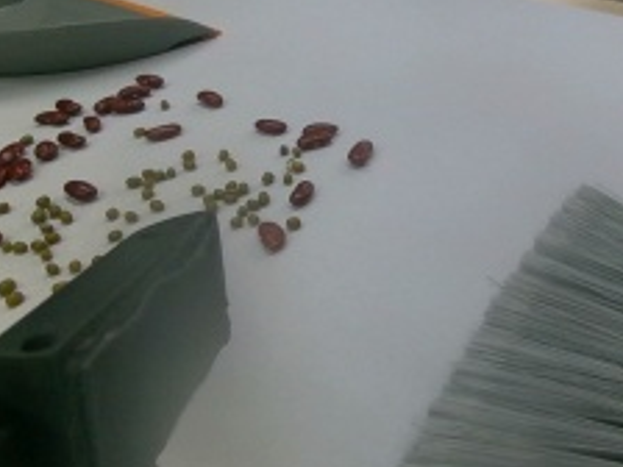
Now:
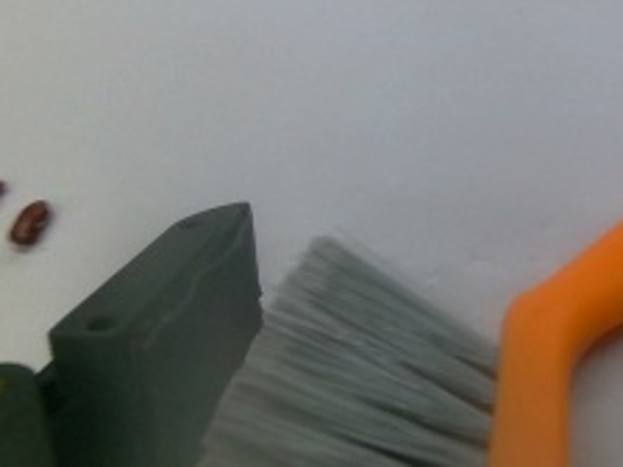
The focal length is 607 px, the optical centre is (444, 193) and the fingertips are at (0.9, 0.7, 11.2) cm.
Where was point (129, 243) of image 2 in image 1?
[431, 176]
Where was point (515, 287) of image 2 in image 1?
out of view
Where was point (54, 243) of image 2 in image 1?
[377, 168]
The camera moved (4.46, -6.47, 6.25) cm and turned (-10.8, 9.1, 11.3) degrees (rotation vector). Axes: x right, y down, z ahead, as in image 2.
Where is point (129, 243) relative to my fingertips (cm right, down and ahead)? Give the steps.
Same point in image 1: (431, 176)
Lens distortion: small
With the camera's turn undone = (431, 176) rotated by (10.8, -9.1, -11.3) degrees = (317, 72)
Parallax in x = 317 - 129 = 188 px
Pixels from centre = 317 - 444 = -127 px
Depth = (focal length * move right - pixels from centre * move ahead) / parallax = (607 * 4.46 - (-127) * 6.25) / 188 = (2707.22 - (-793.75)) / 188 = 3500.97 / 188 = 18.6 cm
Right of the camera = (x - centre x) * depth / focal length = (129 - 444) * 18.6 / 607 = -9.7 cm
Down from the camera = (y - centre y) * depth / focal length = (243 - 193) * 18.6 / 607 = 1.5 cm
From the fingertips = (right, down, depth) - fingertips = (-9.7, 1.5, 18.6) - (0.9, 0.7, 11.2) = (-10.6, 0.8, 7.4) cm
Would the fingertips close on that exact spot? no
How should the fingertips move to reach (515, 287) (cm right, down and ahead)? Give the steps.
Same point in image 1: out of view, so can't triangulate
Depth by eye: about 16.7 cm
Right of the camera = (x - centre x) * depth / focal length = (515 - 444) * 16.7 / 607 = 2.0 cm
Down from the camera = (y - centre y) * depth / focal length = (287 - 193) * 16.7 / 607 = 2.6 cm
From the fingertips = (right, down, depth) - fingertips = (2.0, 2.6, 16.7) - (0.9, 0.7, 11.2) = (1.1, 1.9, 5.5) cm
Would the fingertips close on that exact spot? no
